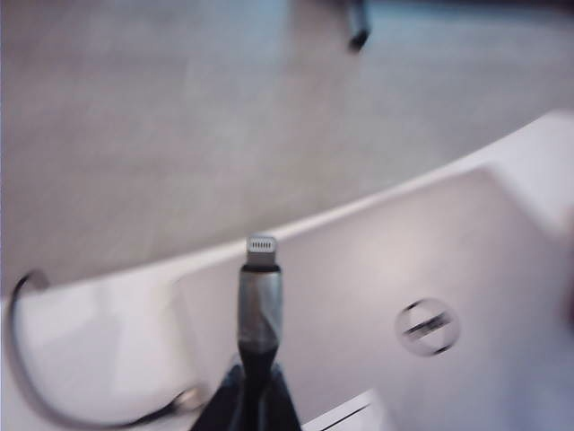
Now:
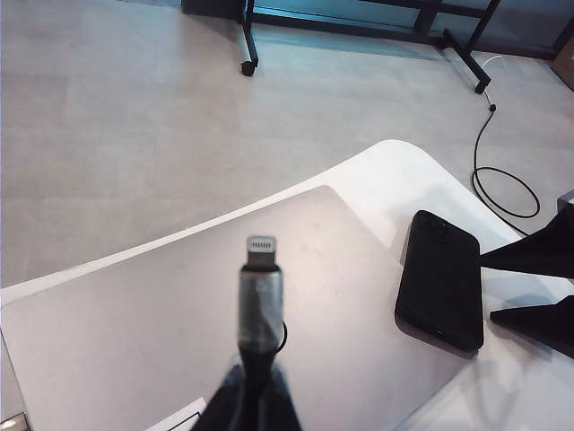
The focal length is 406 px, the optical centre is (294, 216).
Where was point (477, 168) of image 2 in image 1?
out of view
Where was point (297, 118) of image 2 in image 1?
[407, 94]
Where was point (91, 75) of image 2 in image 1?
[206, 57]
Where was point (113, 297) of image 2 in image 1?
hidden
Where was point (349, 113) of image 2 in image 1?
[465, 87]
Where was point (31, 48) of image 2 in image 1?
[153, 31]
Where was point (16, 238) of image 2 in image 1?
[145, 210]
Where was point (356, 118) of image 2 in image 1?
[473, 93]
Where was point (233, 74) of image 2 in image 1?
[340, 49]
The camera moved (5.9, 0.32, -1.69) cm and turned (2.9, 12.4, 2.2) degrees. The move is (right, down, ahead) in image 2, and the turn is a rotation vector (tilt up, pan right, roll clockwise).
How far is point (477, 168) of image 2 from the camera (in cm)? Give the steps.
In image 1: out of view, so can't triangulate
Depth ≈ 176.6 cm
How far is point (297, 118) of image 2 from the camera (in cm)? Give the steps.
In image 1: (407, 94)
Lens distortion: small
Without the rotation = (407, 94) rotated by (-2.9, -12.4, -2.2) degrees = (311, 117)
Parallax in x = 311 - 297 = 14 px
Pixels from centre = 311 - 294 = 17 px
Depth = (focal length · move right - pixels from centre · move ahead) / parallax = (406 · 5.9 - 17 · (-1.69)) / 14 = (2395.4 - (-28.73)) / 14 = 2424.13 / 14 = 173.2 cm
